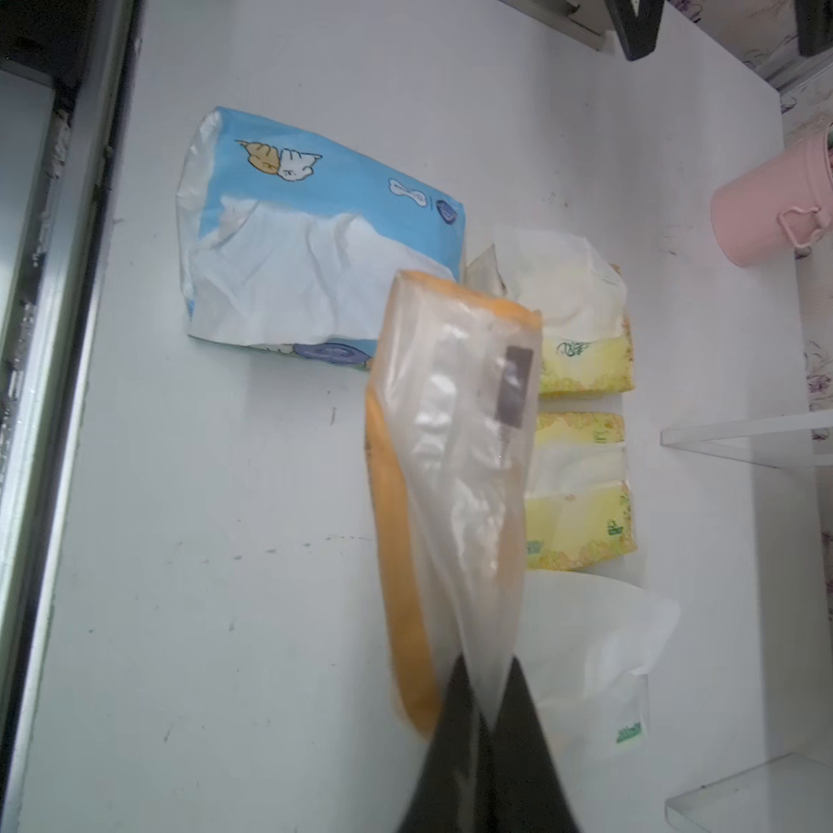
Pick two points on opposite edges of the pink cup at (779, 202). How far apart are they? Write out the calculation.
True size ~ 9.1 cm
Edge pixels: (759, 166), (804, 246)
Size in the image = sqrt((804 - 759)**2 + (246 - 166)**2) = 92 px
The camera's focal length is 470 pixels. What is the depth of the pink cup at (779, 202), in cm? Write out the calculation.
Distance from the camera = focal length * true size / size in the image = 470 * 9.1 / 92 = 46.5 cm
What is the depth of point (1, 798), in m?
0.190
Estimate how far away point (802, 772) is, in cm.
48.1
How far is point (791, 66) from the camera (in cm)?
66.5
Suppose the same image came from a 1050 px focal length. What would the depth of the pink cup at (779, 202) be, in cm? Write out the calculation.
Distance from the camera = focal length * true size / size in the image = 1050 * 9.1 / 92 = 103.9 cm
